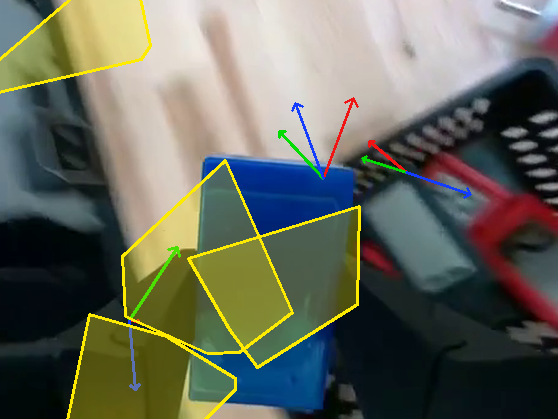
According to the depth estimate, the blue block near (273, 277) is nine centimetres from the camera.
